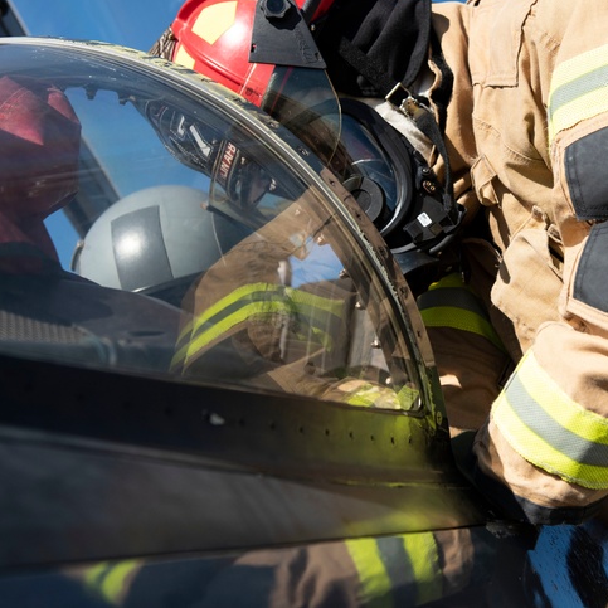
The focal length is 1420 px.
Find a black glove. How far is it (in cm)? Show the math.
Pixel: (506, 495)
Edges: (452, 455), (580, 523)
Apparent size = sqrt((580 - 452)^2 + (523 - 455)^2) = 145 px
Actual size ≈ 13.8 cm
Distance from the camera = focal length * actual size / apparent size = 1420 * 13.8 / 145 = 135.1 cm
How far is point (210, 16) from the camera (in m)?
2.002
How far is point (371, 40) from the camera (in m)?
1.871
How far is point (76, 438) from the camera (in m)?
0.996
